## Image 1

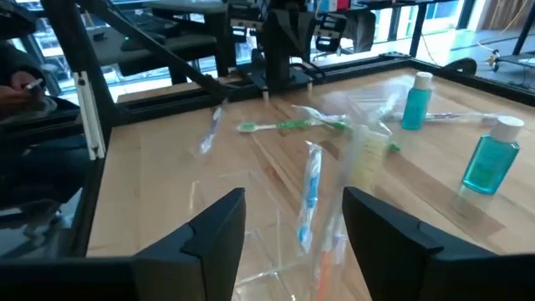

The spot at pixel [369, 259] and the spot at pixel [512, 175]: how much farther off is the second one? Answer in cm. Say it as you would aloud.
Twenty-five centimetres
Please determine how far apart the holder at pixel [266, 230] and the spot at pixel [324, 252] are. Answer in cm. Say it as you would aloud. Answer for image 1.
Six centimetres
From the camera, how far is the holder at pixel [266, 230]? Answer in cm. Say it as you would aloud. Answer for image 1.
Twenty-eight centimetres
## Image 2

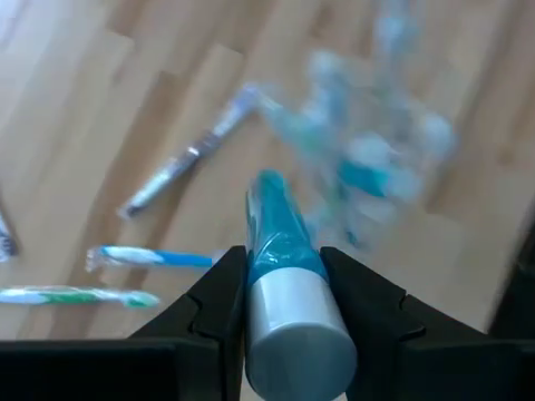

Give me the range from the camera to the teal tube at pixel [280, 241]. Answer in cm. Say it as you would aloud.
Nine centimetres
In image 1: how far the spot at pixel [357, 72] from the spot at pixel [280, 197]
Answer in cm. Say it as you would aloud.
Forty-seven centimetres
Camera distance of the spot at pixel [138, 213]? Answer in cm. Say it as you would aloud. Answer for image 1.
Thirty-one centimetres
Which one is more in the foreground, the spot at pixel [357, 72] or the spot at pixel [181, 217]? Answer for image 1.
The spot at pixel [181, 217]
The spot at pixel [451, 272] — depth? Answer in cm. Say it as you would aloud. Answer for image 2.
Thirty-five centimetres
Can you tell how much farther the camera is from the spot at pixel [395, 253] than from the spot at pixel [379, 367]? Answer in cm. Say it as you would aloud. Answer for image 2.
Twenty-nine centimetres
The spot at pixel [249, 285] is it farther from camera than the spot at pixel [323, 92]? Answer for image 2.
No
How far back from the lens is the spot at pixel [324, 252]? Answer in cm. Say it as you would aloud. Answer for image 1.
Twenty-six centimetres
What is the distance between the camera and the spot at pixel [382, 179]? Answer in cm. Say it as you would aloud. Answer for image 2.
Thirty-seven centimetres
